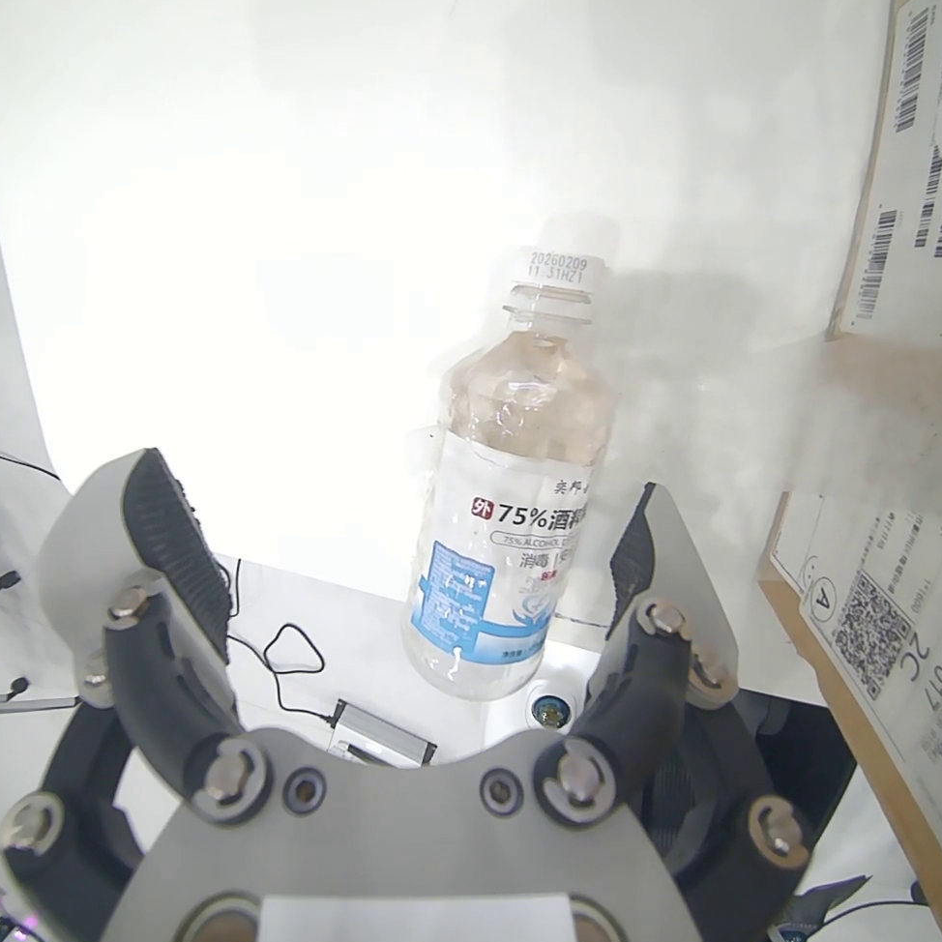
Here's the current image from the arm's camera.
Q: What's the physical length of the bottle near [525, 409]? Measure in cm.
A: Looks like 17.2 centimetres.
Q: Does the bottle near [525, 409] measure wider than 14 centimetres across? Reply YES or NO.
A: NO.
